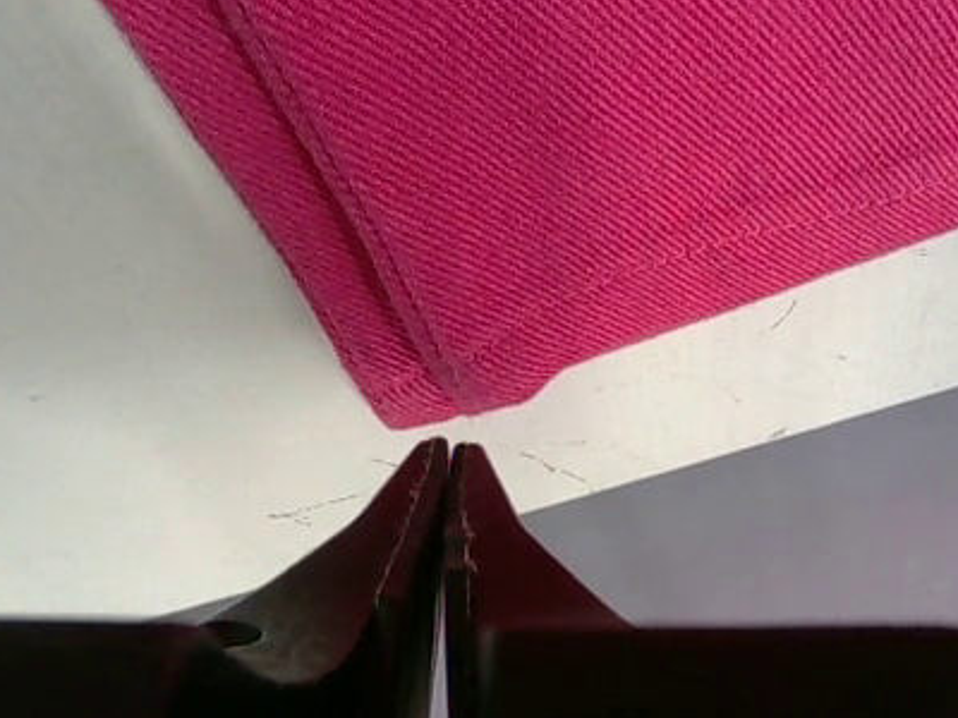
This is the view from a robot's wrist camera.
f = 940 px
Hey, is the hand aimed at the pink cloth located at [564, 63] to within about 3.2 centimetres? Reply YES or NO. -> NO
Forward gap along the approach axis between gripper tips and the pink cloth in cm? Roughly is fine. Don't use digits. -> three centimetres
